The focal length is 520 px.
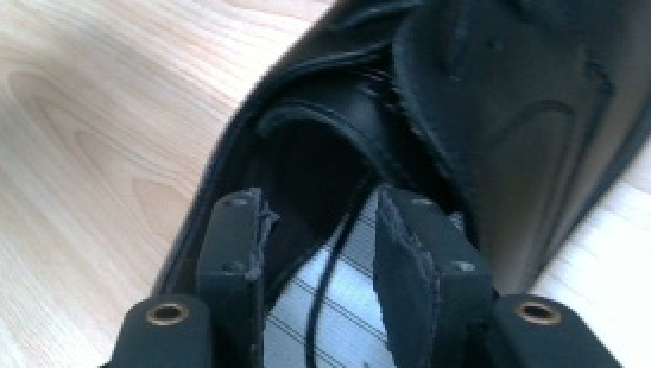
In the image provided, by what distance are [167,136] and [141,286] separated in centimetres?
7.9

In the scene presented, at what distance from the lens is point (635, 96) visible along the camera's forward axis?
0.571 ft

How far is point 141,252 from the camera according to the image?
9.61 inches

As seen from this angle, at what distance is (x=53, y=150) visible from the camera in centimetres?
29.0

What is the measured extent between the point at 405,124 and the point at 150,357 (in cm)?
5.9

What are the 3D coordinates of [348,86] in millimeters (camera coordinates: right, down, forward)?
(4, -18, 99)

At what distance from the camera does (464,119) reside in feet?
0.315

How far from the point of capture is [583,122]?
148 mm

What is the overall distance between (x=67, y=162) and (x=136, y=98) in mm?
54

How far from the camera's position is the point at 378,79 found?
0.098 meters

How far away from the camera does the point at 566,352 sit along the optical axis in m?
0.063

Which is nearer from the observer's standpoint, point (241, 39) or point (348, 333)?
point (348, 333)

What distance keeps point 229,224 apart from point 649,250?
154 mm

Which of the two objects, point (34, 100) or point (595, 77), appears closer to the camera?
point (595, 77)

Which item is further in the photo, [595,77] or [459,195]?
[595,77]

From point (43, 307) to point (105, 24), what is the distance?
17.5 cm

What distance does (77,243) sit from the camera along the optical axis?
25.9 centimetres

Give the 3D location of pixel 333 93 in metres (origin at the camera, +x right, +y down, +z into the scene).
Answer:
(0.001, -0.017, 0.099)

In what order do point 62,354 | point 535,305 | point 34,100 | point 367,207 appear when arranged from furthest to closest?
point 34,100 > point 62,354 > point 367,207 > point 535,305

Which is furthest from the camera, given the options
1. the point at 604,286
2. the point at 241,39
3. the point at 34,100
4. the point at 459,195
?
the point at 34,100

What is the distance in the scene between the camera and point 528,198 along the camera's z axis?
116mm

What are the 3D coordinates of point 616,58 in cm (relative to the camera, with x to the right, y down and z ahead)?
(8.3, -3.6, 15.6)

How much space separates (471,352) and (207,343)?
3.8 centimetres
